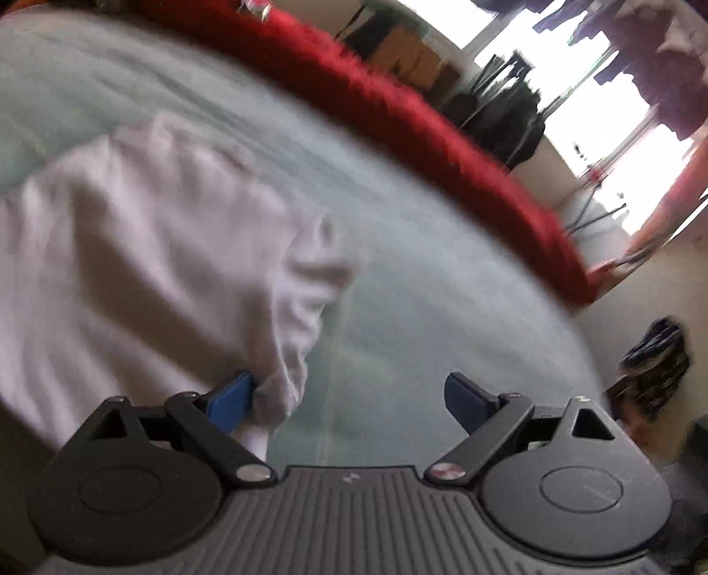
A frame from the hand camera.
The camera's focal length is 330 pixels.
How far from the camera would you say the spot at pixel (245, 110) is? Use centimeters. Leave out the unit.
37.5
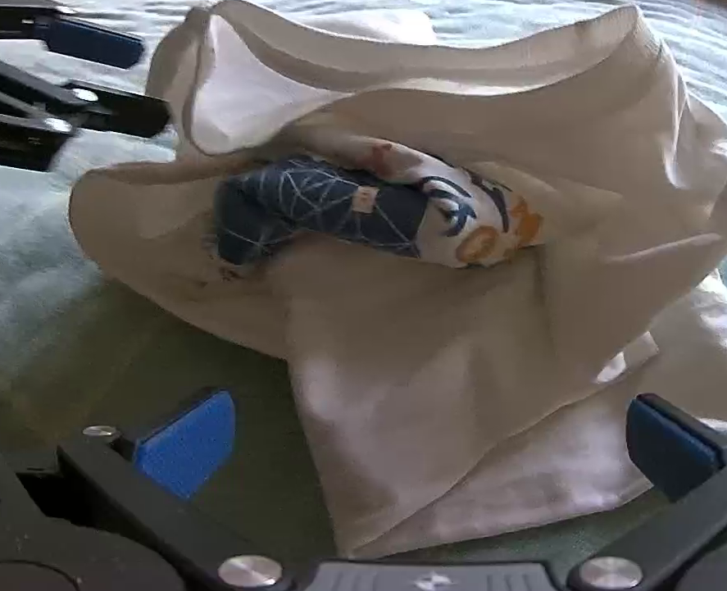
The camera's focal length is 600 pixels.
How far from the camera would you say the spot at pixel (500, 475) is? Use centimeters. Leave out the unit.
18.4
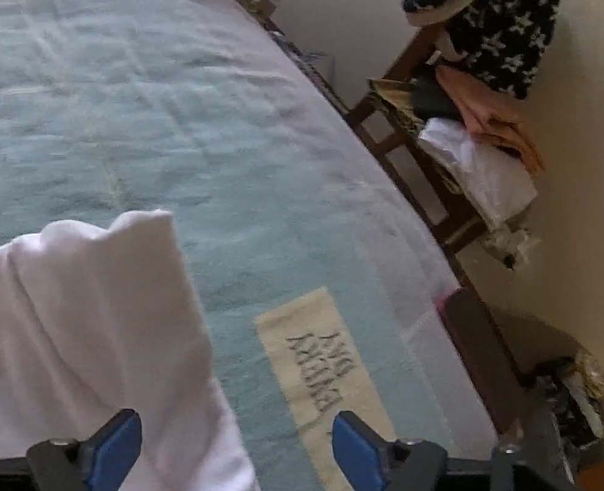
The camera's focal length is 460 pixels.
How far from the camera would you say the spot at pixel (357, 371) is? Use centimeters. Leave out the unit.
31.9
